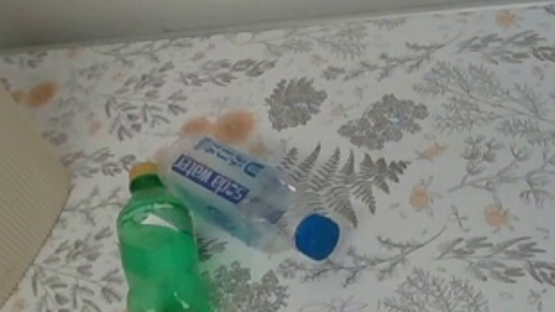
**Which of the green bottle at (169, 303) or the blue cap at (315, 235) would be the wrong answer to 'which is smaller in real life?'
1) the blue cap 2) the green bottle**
2

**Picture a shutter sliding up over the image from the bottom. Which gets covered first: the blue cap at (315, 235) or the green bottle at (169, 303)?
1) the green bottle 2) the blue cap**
1

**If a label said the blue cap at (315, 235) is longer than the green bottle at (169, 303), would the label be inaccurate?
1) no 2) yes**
2

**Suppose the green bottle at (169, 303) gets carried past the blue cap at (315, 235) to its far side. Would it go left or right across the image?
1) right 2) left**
1

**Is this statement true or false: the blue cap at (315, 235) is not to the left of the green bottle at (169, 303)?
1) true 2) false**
1

